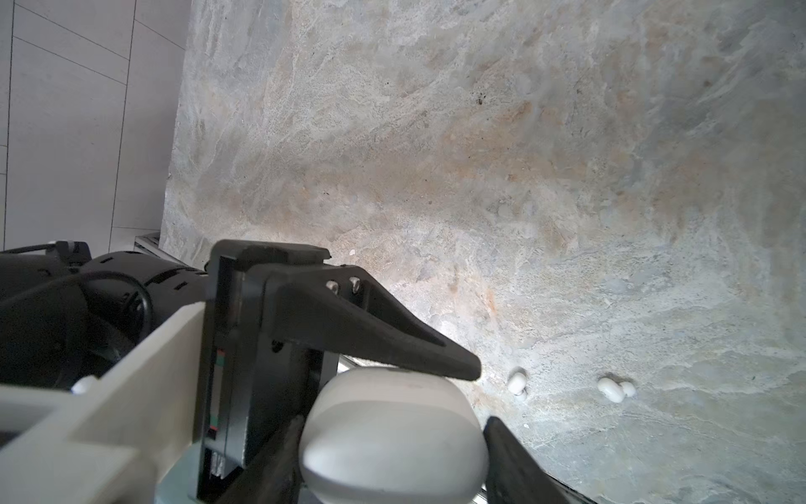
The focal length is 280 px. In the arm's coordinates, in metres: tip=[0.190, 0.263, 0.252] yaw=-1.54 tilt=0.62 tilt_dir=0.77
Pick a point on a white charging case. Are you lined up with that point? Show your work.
White charging case: pixel (388, 454)
Spot straight below the gripper: (384, 434)
Error right in the image ~ 0.006 m
Error up in the image ~ 0.001 m
Image right, in the arm's axes = (cos(yaw), sin(yaw)) = (cos(-1.54), sin(-1.54)) = (0.031, -1.000)
Image up, in the arm's axes = (-sin(yaw), cos(yaw)) = (1.000, 0.031)
Move = error right * image right + error up * image up = 0.006 * (0.031, -1.000) + 0.001 * (1.000, 0.031) = (0.001, -0.006) m
Goal = tip + move = (0.190, 0.263) + (0.001, -0.006) = (0.191, 0.257) m
Length of the move = sqrt(0.001**2 + (-0.006)**2) = 0.006 m
Lined up (within 0.02 m)? 0.006 < 0.02, so yes
